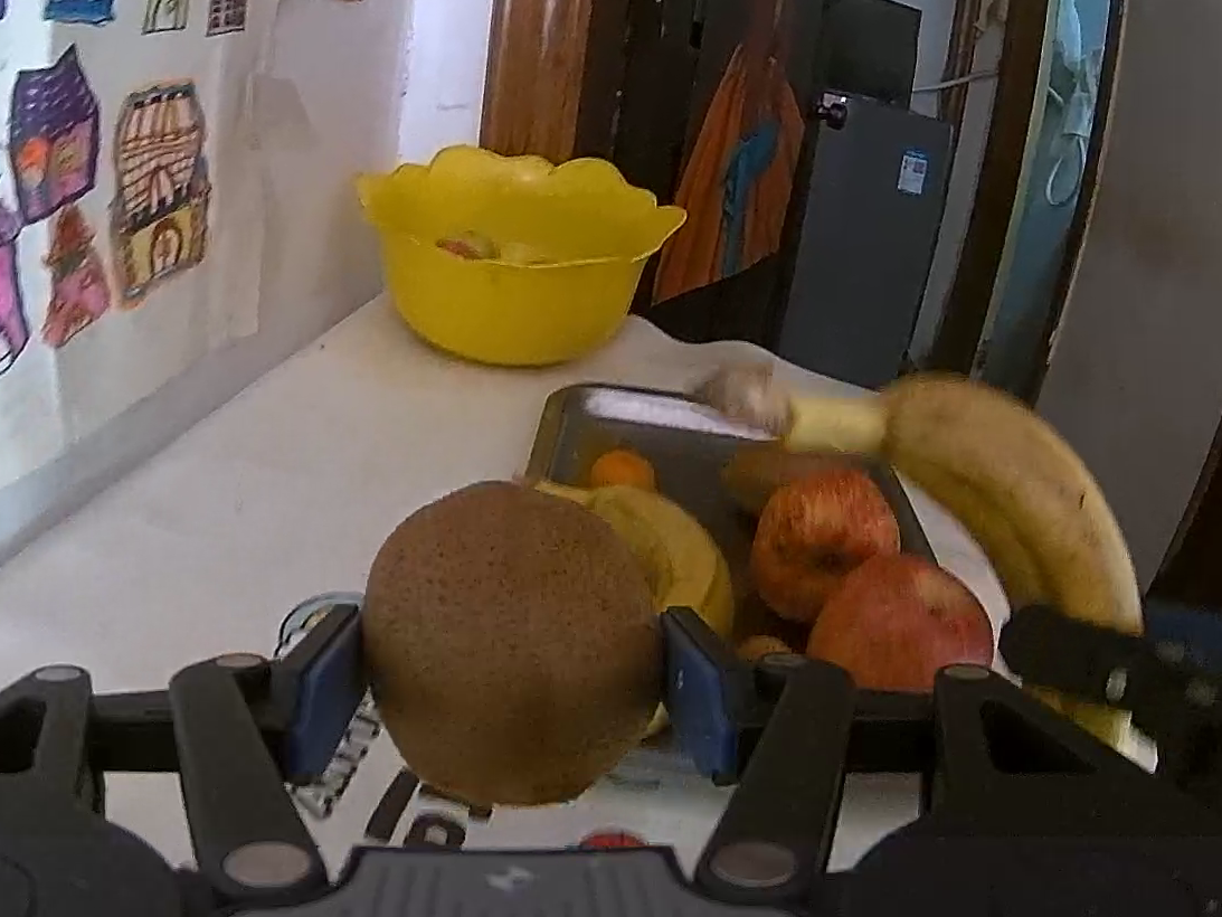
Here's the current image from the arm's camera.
### Could you tell me whether the yellow bowl at (517, 308) would fit into a gap 0.09 meters wide?
no

### Tell me which of the brown kiwi at (513, 643) and the metal tray at (595, 419) sits nearer to the lens.
the brown kiwi

### Compare the depth of the white-covered table at (237, 475) and the yellow bowl at (517, 308); which is closer to the camera?
the white-covered table

